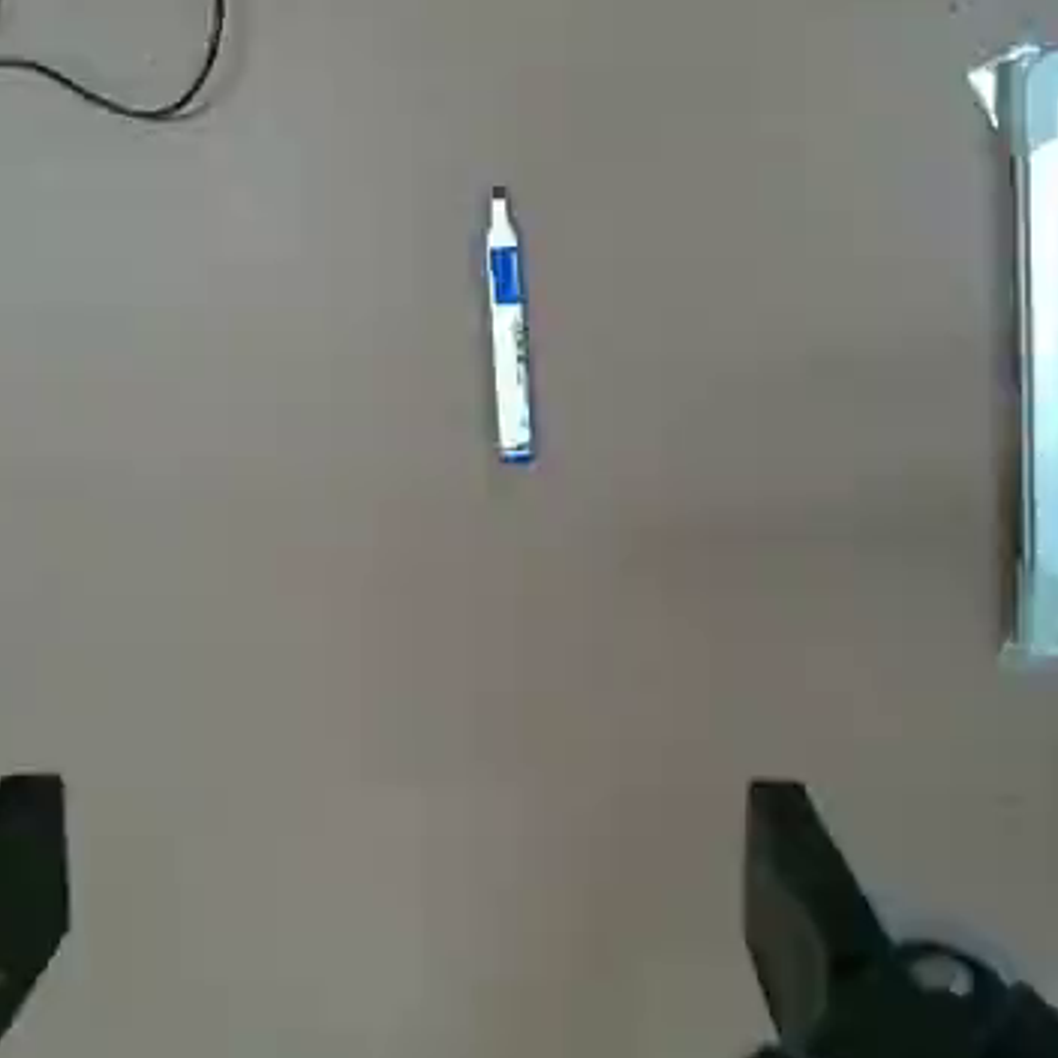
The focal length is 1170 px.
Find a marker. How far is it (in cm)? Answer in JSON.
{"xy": [506, 250], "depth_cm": 57.8}
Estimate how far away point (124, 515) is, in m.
0.607
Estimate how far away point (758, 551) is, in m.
0.593
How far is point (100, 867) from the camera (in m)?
0.629
